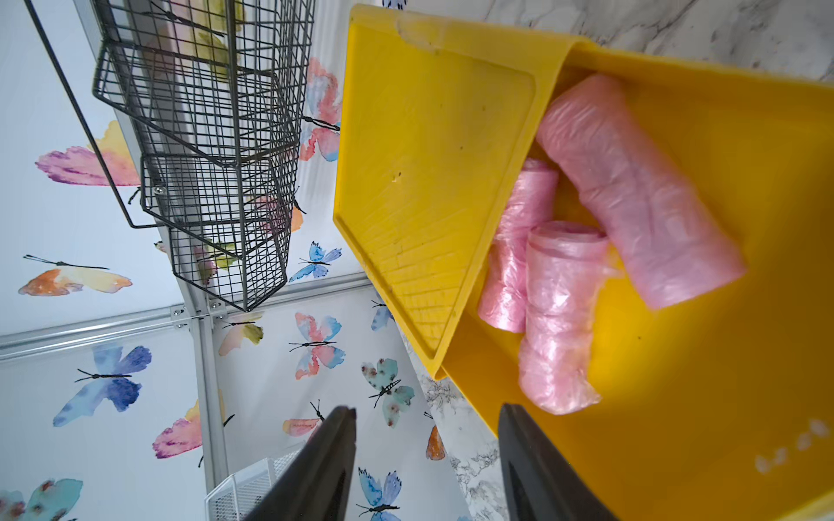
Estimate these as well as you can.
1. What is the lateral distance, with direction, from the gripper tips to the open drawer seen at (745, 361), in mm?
145 mm to the right, more or less.
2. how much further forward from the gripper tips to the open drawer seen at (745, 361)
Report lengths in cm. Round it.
Roughly 4 cm.
